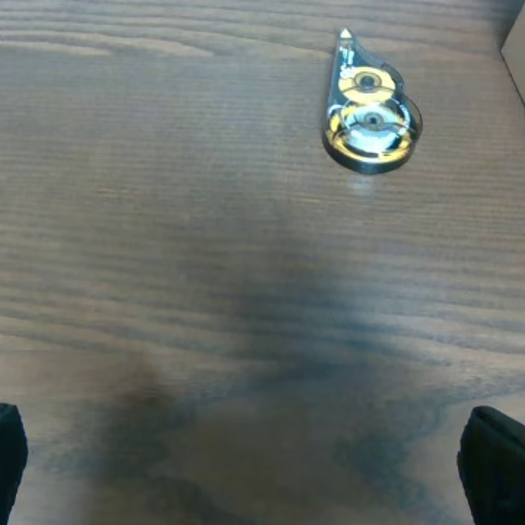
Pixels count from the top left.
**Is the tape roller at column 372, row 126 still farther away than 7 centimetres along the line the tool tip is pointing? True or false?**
True

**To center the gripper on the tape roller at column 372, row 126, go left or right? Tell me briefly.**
Confirmed: right.

